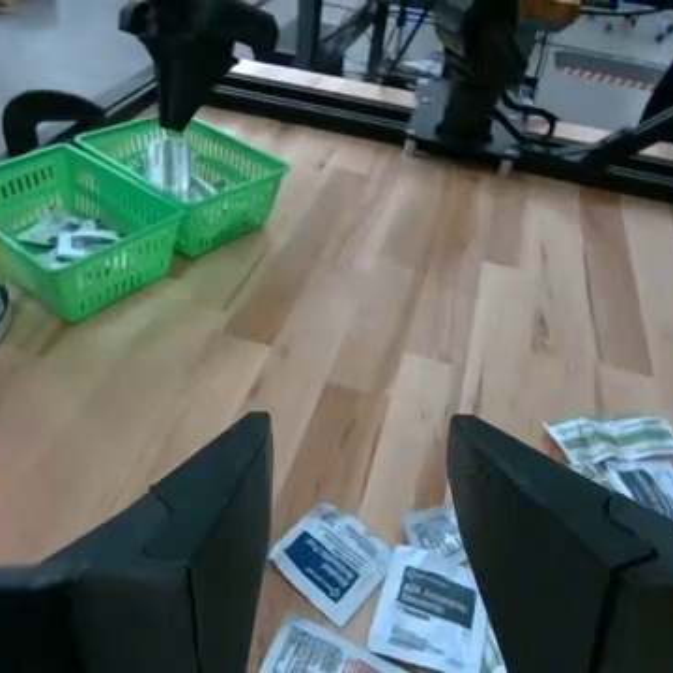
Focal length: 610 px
**If the photo is trimmed a little at a time from the bottom, which of the wipe packet at (329, 554) or the green-and-white strip packet at (636, 438) gets cut off first?**
the wipe packet

**To tow the green-and-white strip packet at (636, 438) closer to the centre of the photo, which side of it should the rope be tied to, left or right?**
left

**Working rightmost-first in the camera view, which should be grasped before the other, the wipe packet at (329, 554) or the green-and-white strip packet at (636, 438)?**
the green-and-white strip packet

